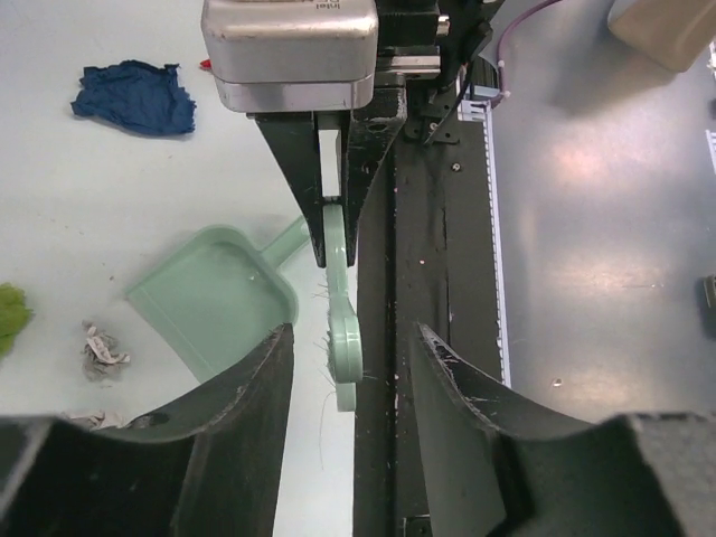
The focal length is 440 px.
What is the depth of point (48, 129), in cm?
45.9
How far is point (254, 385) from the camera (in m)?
0.093
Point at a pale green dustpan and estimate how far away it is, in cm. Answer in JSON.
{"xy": [217, 297], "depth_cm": 44.5}
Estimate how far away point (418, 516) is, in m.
0.421
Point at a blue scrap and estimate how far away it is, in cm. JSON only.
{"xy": [138, 95], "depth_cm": 48.0}
